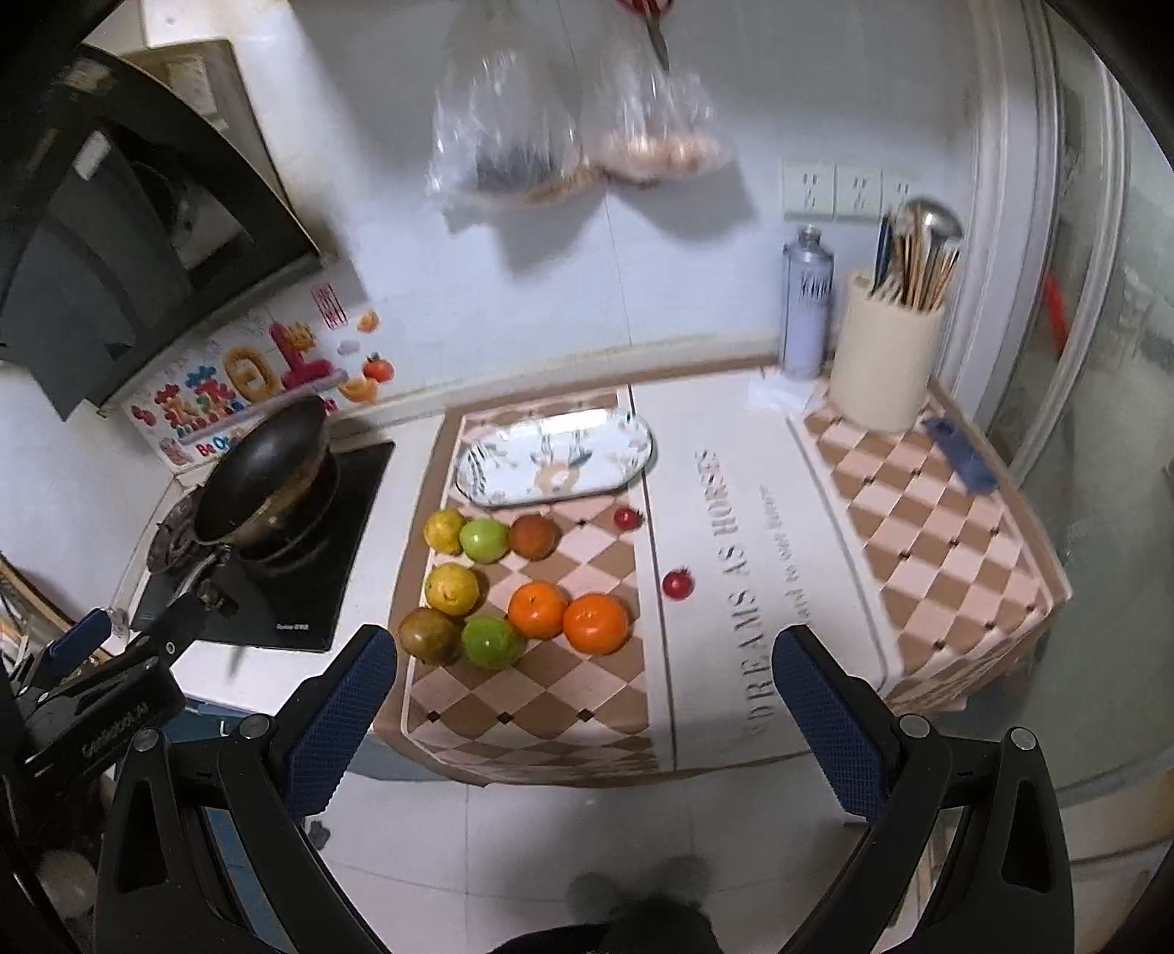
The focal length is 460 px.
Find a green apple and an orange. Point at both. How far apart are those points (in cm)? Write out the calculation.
Green apple: pixel (483, 538), depth ≈ 53.3 cm
Orange: pixel (596, 624), depth ≈ 43.5 cm
Gap across the image ≈ 15.3 cm
Depth gap = 53.3 − 43.5 = 9.8 cm
Straight-line distance = √(gap across the image² + depth gap²) = √(15.3² + 9.8²) = 18.2 cm
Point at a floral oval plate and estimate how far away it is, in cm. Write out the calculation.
Pixel: (580, 452)
Edge pixels: (454, 474), (652, 441)
Span in the image = √((652 − 454)² + (474 − 441)²) = 201 px
Real span ≈ 28.8 cm
Depth = focal length × real span / span in the image = 460 × 28.8 / 201 = 65.9 cm
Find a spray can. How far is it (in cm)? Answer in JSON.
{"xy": [808, 263], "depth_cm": 52.6}
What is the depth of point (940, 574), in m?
0.41
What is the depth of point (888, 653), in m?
0.38
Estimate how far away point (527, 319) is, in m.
0.69
